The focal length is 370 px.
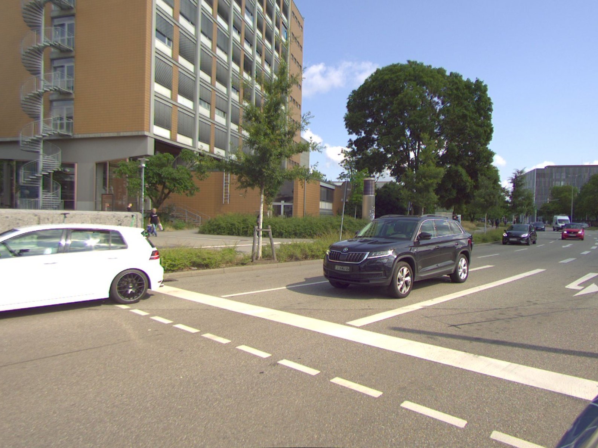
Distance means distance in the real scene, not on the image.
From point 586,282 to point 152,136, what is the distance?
1228 inches

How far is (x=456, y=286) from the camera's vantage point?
853cm

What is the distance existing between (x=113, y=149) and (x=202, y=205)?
28.4ft

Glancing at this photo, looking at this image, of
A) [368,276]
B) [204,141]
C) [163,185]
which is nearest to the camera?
[368,276]

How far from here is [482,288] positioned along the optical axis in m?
8.30

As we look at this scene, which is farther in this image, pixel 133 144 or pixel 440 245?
pixel 133 144

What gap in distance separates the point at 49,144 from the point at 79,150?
137 inches

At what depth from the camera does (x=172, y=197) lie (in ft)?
113

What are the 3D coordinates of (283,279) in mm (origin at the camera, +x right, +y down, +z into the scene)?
(-408, 1379, 9665)

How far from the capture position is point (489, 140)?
3754cm

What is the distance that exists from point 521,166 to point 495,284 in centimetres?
3459

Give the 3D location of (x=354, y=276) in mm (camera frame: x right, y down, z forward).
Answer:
(1075, 964, 7155)

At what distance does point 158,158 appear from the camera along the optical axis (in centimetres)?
2980

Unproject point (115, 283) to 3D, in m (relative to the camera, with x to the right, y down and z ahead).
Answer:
(-3.29, 1.03, 6.72)

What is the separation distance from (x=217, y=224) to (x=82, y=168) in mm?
15867

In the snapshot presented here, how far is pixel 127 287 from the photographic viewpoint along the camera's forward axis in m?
7.27

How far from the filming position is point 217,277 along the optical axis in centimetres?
983

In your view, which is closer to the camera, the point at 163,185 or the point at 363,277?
the point at 363,277

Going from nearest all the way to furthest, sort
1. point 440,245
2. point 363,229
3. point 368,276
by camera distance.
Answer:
1. point 368,276
2. point 440,245
3. point 363,229

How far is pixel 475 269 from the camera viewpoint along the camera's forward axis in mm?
11614

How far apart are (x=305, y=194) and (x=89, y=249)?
28.2 meters

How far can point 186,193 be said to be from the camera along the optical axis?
96.7 ft

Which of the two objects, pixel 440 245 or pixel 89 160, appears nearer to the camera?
pixel 440 245
